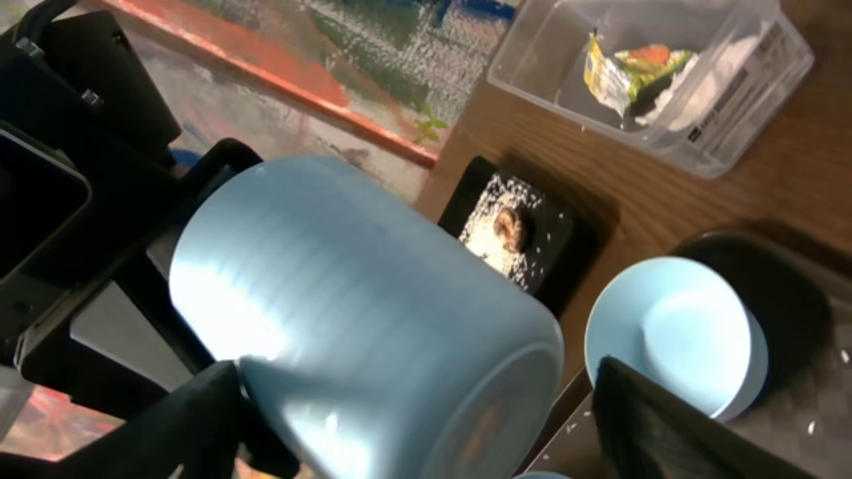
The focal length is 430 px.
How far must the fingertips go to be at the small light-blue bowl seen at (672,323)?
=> Around 30.8cm, I'd say.
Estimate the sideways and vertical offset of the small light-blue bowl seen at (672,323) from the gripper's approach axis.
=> Go 19.2cm right and 12.8cm down.
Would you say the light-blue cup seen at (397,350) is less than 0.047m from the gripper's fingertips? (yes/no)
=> yes
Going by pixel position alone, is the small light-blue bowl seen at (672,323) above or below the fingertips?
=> In the picture, the small light-blue bowl seen at (672,323) is above the fingertips.
